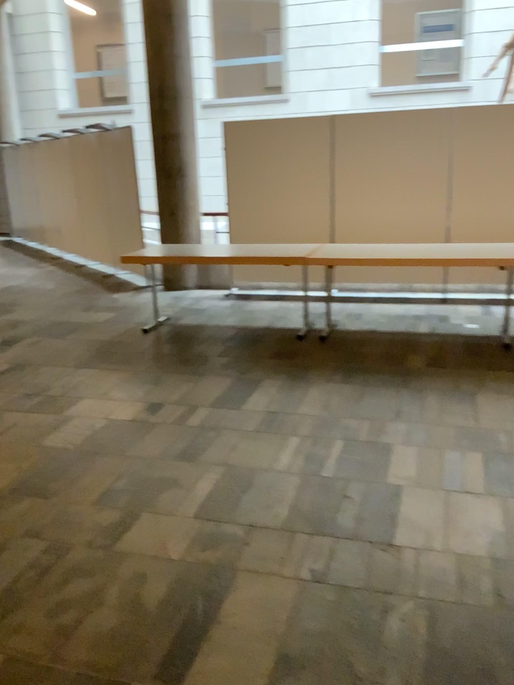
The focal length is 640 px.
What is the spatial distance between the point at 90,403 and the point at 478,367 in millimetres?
2738

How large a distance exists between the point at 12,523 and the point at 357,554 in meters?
1.50

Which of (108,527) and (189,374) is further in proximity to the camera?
(189,374)

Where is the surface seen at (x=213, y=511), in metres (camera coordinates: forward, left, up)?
(2.88, 0.19, -0.76)

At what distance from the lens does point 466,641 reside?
6.75ft

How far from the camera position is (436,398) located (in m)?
4.11

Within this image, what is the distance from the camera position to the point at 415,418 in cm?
380

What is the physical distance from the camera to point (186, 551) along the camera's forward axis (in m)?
2.58

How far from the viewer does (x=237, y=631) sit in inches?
83.8

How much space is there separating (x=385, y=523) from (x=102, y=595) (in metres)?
1.18

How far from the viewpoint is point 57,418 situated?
3.99 m

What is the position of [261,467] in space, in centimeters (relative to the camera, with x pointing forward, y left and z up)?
(330, -3, -64)

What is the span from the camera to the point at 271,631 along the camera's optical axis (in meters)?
2.12

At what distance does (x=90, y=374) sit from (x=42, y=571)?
2439mm

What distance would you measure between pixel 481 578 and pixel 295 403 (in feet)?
6.31

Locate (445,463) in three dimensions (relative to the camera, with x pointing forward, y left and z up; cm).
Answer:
(323, -95, -61)

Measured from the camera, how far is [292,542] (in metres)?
2.62

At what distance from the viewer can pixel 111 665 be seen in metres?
2.01

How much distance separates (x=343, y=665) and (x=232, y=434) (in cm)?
186
